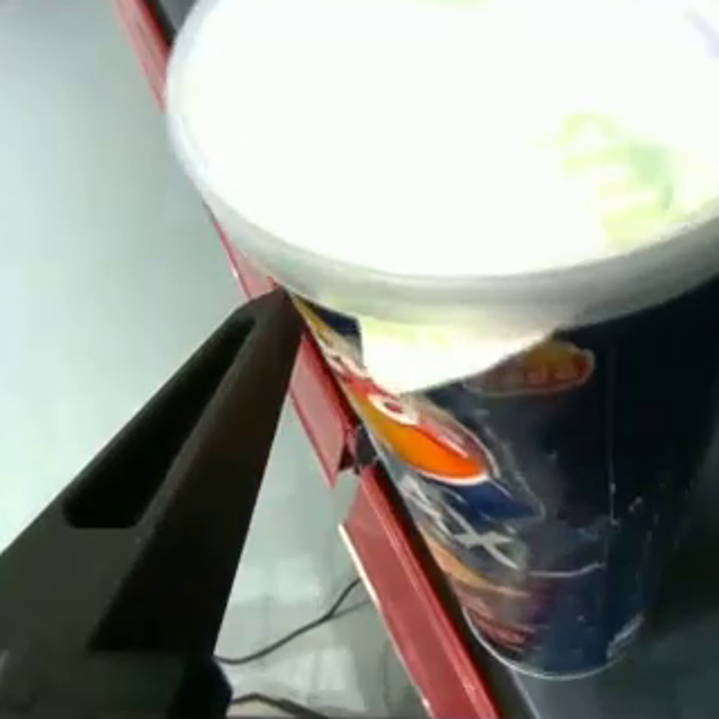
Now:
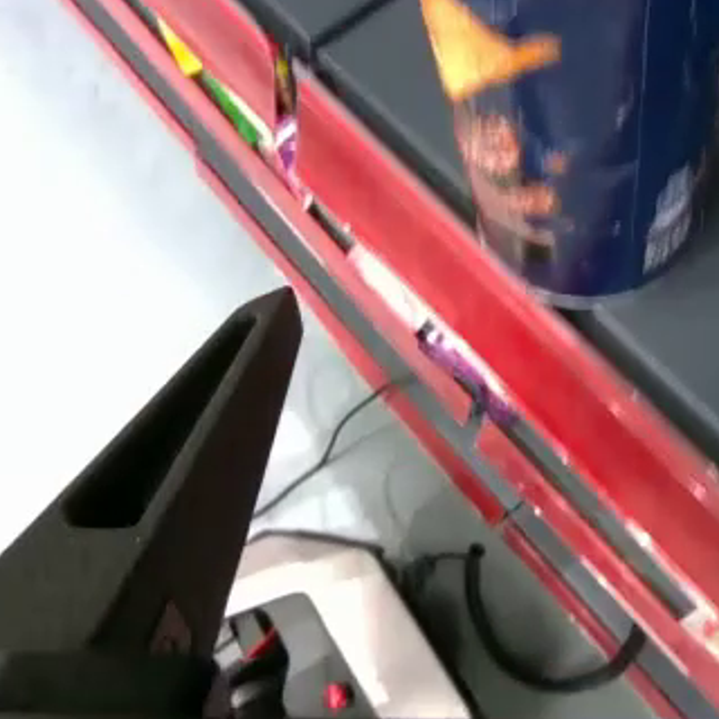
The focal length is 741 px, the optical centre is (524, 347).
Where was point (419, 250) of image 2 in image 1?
[439, 672]
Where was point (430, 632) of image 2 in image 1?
out of view
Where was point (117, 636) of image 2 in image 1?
on the gripper
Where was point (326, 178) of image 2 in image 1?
[371, 552]
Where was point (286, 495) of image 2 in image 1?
[284, 643]
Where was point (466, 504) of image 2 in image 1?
hidden
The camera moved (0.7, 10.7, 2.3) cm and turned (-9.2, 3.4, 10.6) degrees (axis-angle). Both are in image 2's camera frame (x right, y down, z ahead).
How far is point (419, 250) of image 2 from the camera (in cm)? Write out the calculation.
Same point in image 1: (439, 672)
Lens distortion: small
Corrected for the turn = (439, 672) rotated by (9.2, -3.4, -10.6) degrees = (448, 554)
Shift in y = 554 - 250 = 304 px
Pixels from centre = 554 - 347 = 207 px
Depth = (focal length * move down - pixels from centre * move ahead) / shift = (741 * 10.7 - 207 * 2.3) / 304 = (7928.7 - 476.1) / 304 = 7452.6 / 304 = 24.5 cm
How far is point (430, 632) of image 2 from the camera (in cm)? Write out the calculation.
Same point in image 1: out of view, so can't triangulate
Estimated depth ~ 104.2 cm
